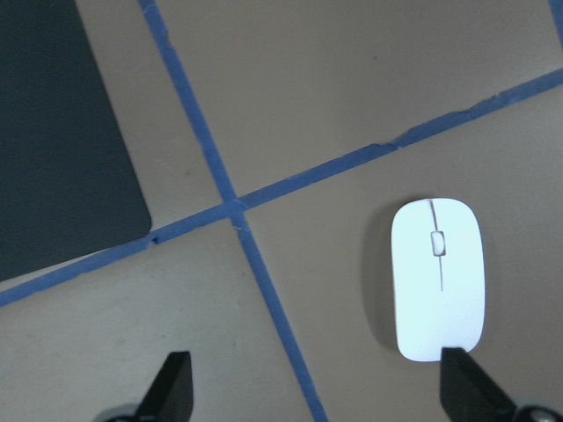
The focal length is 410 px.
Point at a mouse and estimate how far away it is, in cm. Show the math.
Position in the image: (437, 278)
Opposite edges: (393, 282), (484, 277)
Size in the image = √((484 - 393)² + (282 - 277)²) = 91 px
Real size ≈ 5.7 cm
Distance from the camera = focal length × real size / size in the image = 410 × 5.7 / 91 = 25.7 cm
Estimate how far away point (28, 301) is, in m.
0.282
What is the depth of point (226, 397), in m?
0.293
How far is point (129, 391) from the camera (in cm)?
29.3
